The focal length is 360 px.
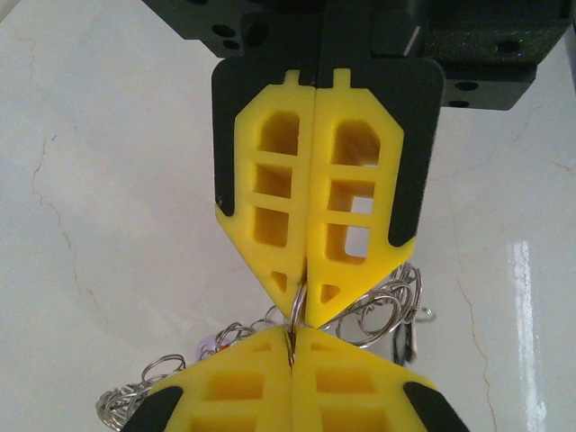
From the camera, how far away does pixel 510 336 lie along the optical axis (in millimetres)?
205

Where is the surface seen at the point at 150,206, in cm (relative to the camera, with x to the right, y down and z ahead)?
(-11.7, -0.8, 29.9)

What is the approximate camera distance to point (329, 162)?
8.0 centimetres

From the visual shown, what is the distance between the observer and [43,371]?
24.7 cm

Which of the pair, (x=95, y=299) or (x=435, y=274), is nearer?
(x=435, y=274)

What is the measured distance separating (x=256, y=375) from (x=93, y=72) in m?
0.450

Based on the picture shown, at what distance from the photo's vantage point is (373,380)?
0.068 meters

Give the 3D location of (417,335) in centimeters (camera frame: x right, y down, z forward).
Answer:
(7.8, 7.3, 21.4)

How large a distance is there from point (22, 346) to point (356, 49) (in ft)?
1.022

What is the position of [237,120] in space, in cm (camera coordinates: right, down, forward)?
(-1.2, -2.3, 8.5)

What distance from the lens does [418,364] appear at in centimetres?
20.7

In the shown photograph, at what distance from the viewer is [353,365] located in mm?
71

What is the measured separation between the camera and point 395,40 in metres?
0.069

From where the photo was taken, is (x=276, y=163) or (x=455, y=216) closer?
(x=276, y=163)

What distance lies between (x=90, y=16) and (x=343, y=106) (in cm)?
54.4

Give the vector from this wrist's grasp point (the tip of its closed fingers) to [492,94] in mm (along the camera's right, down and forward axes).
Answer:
(62, -72, 15)

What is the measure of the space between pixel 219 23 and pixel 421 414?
100 mm

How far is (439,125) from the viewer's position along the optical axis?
0.930 ft

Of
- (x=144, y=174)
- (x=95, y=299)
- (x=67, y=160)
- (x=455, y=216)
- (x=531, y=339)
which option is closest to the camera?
(x=531, y=339)

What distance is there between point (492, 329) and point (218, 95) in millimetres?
209

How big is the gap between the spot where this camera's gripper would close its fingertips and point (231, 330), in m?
0.146

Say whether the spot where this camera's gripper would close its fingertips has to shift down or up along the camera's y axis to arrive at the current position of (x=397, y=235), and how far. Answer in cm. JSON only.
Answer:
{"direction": "up", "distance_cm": 3.0}

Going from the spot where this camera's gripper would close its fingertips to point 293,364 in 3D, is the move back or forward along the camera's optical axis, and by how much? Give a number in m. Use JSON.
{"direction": "back", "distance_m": 0.022}

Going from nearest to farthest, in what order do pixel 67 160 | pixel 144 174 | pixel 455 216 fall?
1. pixel 455 216
2. pixel 144 174
3. pixel 67 160

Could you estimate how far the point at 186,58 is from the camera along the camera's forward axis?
0.389m

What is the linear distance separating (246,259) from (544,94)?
0.304 meters

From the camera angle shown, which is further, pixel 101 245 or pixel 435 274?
pixel 101 245
